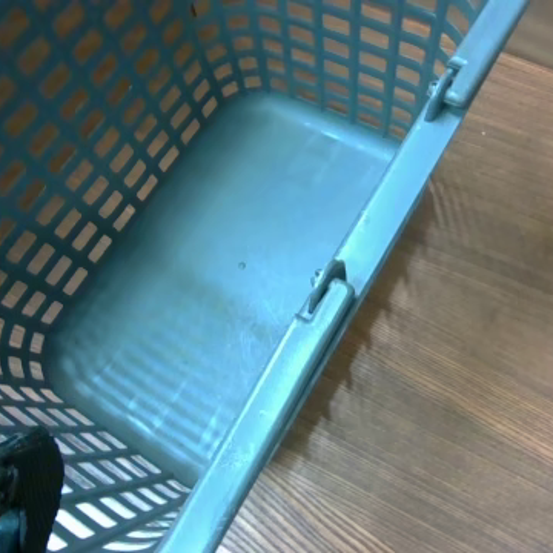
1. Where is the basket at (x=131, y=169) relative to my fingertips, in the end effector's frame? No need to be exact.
left: 17 cm, down: 4 cm, forward: 37 cm
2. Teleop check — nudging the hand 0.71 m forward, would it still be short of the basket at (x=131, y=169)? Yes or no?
no
